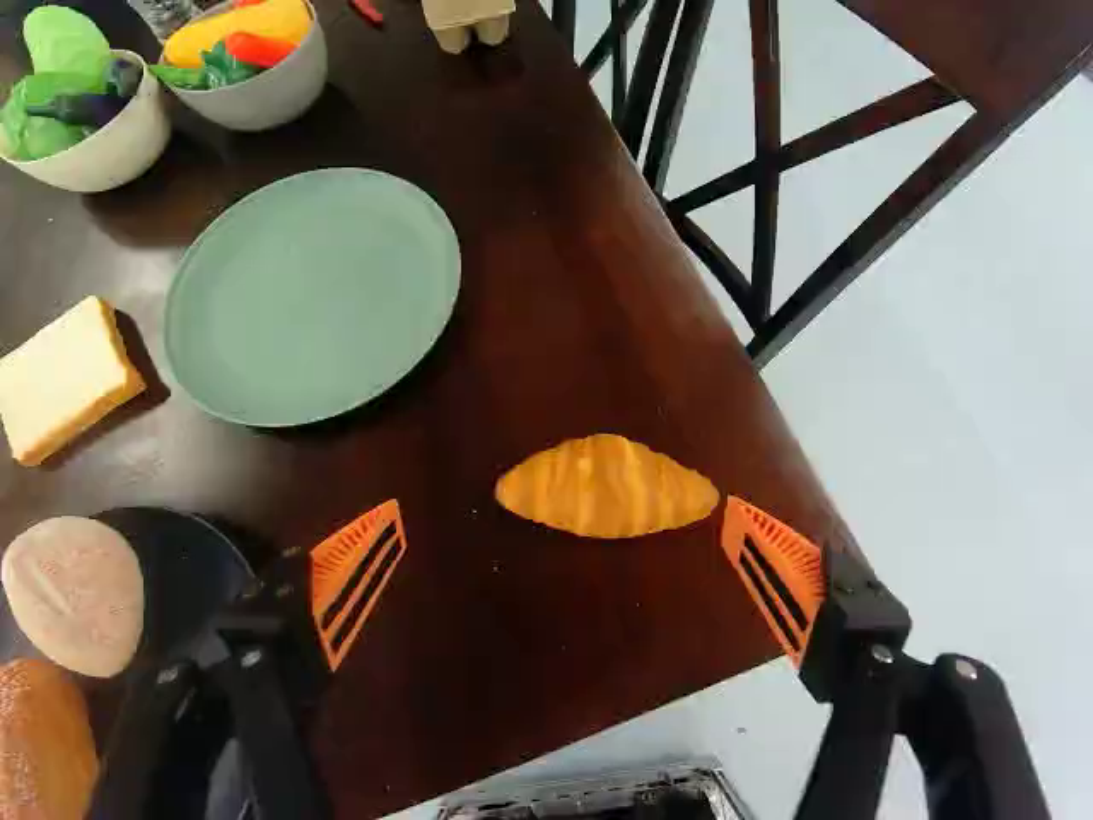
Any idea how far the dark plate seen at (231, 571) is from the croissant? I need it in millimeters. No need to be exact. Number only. 259
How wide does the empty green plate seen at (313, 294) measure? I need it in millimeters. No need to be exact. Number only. 256
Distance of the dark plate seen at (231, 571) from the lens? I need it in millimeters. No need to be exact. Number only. 272
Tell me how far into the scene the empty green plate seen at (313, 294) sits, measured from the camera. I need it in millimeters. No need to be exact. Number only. 345
